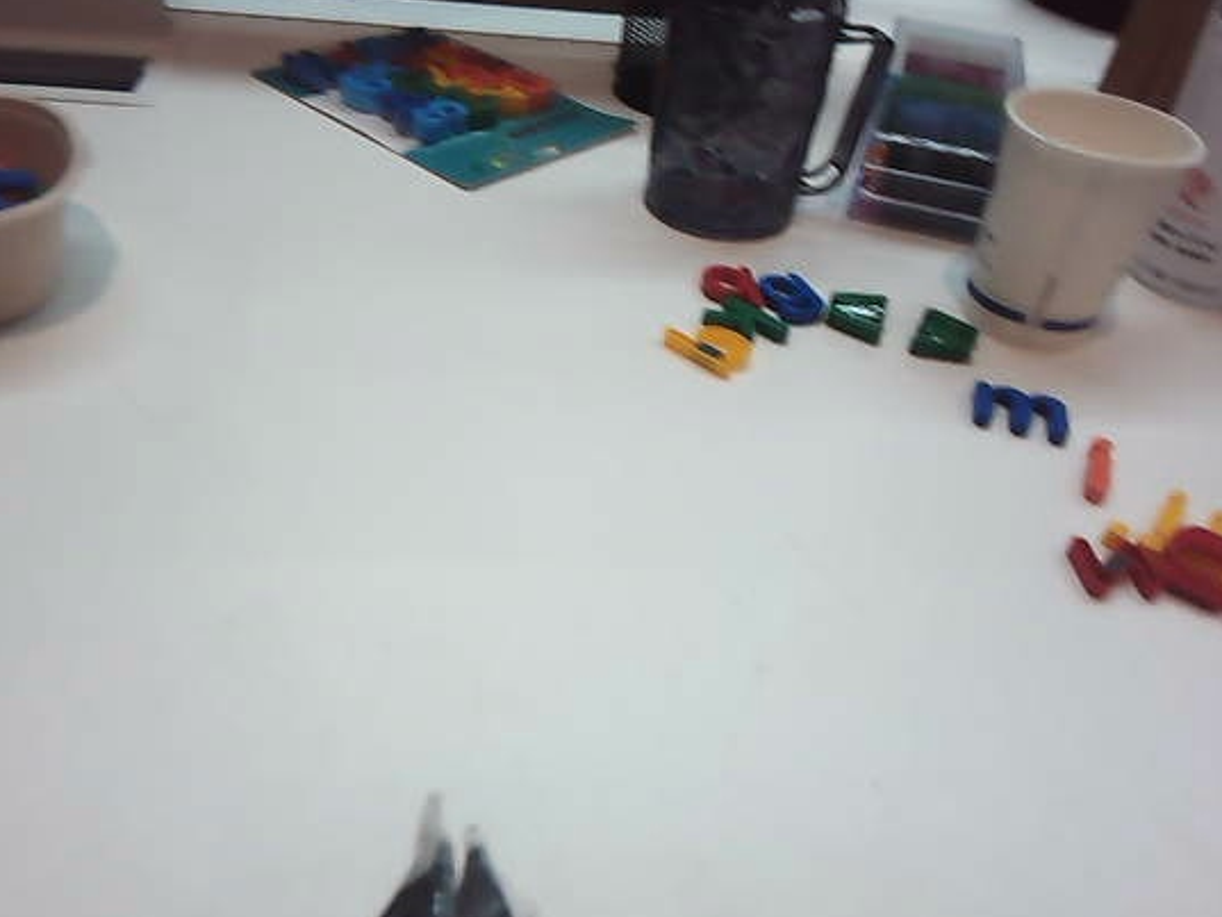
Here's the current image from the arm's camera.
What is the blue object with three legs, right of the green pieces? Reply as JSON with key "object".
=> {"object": "plastic letter m"}
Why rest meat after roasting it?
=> Resting lets the juices settle back into the meat, so less runs out when it is carved.
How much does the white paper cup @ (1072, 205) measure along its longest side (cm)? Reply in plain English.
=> Approximately 9.6 centimeters.
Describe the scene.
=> A white tabletop holds scattered colourful plastic letters, mostly towards the right. Behind them are drinking vessels, a clear case with coloured contents and a card with a colourful picture, with part of a bowl at the left edge. The dark tips of a gripper show at the bottom.
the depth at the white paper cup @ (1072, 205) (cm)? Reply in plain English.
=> The camera is 38.1 centimeters from the white paper cup @ (1072, 205).
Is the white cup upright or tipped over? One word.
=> Upright
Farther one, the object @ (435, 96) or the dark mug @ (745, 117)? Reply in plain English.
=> The object @ (435, 96) is further.
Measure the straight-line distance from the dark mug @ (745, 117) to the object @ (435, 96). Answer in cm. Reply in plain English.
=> They're about 18.3 centimeters apart.
